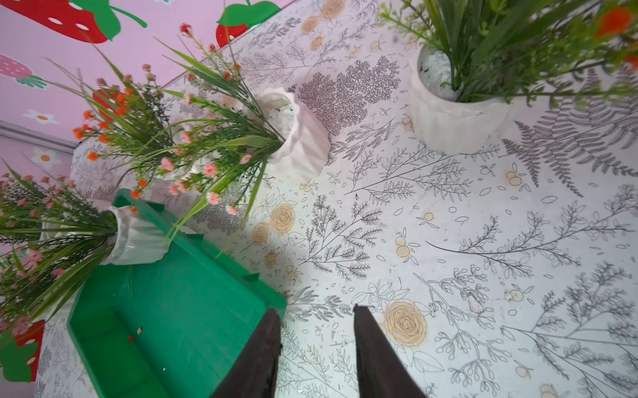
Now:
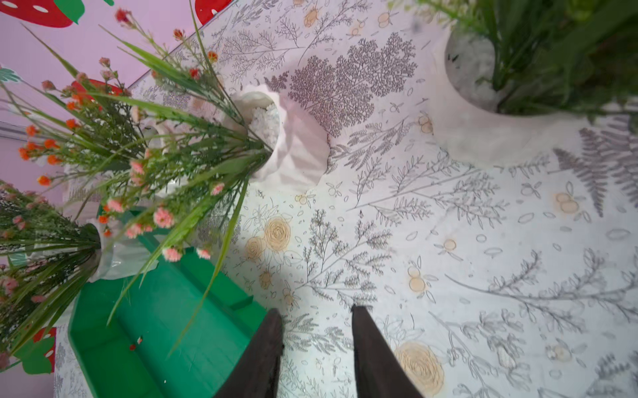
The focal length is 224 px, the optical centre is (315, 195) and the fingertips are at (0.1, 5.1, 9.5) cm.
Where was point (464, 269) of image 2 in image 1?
[440, 235]
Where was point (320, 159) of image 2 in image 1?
[323, 151]
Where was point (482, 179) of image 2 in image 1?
[452, 164]
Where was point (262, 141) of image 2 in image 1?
[277, 132]
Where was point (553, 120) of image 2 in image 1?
[489, 103]
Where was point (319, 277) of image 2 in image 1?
[320, 253]
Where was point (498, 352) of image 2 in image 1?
[469, 300]
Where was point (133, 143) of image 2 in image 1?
[165, 133]
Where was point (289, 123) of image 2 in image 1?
[301, 117]
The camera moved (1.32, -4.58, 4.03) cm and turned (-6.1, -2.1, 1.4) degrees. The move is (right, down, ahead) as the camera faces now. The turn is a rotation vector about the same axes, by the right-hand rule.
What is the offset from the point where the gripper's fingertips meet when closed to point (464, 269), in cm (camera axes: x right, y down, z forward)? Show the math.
Same point in image 1: (440, 235)
Lens distortion: small
With the camera's turn undone = (440, 235) rotated by (6.1, 2.1, -1.4) degrees = (450, 208)
Shift in y = 208 - 269 = -61 px
Pixels from centre = 208 - 195 = 13 px
Depth = (focal length × move down - pixels from centre × move ahead) / shift = (224 × (-4.58) - 13 × 4.03) / (-61) = (-1025.92 - 52.39) / (-61) = -1078.31 / (-61) = 17.7 cm
Right of the camera ≈ 11.9 cm
Down from the camera ≈ 5.5 cm
From the fingertips = (right, down, depth) - fingertips = (11.9, 5.5, 17.7) - (0.1, 5.1, 9.5) = (11.8, 0.4, 8.2) cm
Would closing now pinch that exact spot? no
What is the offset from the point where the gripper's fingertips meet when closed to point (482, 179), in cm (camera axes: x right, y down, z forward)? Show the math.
Same point in image 1: (452, 164)
Lens distortion: small
With the camera's turn undone = (452, 164) rotated by (6.1, 2.1, -1.4) degrees = (466, 135)
Shift in y = 135 - 179 = -44 px
Pixels from centre = 135 - 195 = -60 px
Depth = (focal length × move down - pixels from centre × move ahead) / shift = (224 × (-4.58) - (-60) × 4.03) / (-44) = (-1025.92 - (-241.8)) / (-44) = -784.12 / (-44) = 17.8 cm
Right of the camera ≈ 13.3 cm
Down from the camera ≈ -1.1 cm
From the fingertips = (right, down, depth) - fingertips = (13.3, -1.1, 17.8) - (0.1, 5.1, 9.5) = (13.2, -6.2, 8.3) cm
Would closing now pinch that exact spot? no
